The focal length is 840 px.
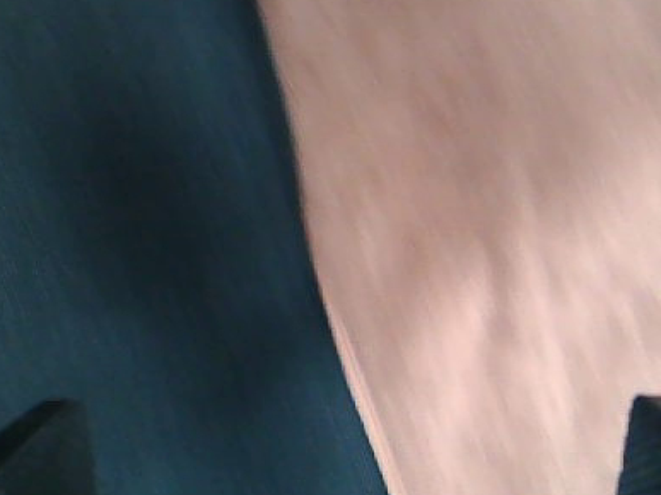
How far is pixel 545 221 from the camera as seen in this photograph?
0.807ft

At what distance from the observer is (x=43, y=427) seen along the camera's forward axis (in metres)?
0.106

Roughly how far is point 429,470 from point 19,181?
144 millimetres

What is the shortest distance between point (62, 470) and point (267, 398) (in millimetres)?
139

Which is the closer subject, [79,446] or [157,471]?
[79,446]

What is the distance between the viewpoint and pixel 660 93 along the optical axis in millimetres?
242

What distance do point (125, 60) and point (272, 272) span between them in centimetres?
6.9

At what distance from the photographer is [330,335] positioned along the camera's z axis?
9.64 inches

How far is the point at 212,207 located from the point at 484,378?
3.77 inches

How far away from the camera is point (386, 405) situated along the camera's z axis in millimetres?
251

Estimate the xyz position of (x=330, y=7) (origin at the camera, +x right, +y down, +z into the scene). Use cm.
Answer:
(0.0, -6.5, 22.7)

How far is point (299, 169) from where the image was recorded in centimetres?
23.4

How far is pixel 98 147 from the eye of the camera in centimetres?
22.7

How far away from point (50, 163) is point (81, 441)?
0.127m

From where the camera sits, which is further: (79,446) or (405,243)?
(405,243)

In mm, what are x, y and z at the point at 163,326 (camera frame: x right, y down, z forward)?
(-47, 22, 238)

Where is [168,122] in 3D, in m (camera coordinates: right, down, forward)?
(-0.043, -0.034, 0.227)

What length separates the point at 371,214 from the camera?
0.784 ft

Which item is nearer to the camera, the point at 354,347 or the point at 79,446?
the point at 79,446

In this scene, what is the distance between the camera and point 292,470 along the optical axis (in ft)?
0.823

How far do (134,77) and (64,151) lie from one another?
0.027 meters
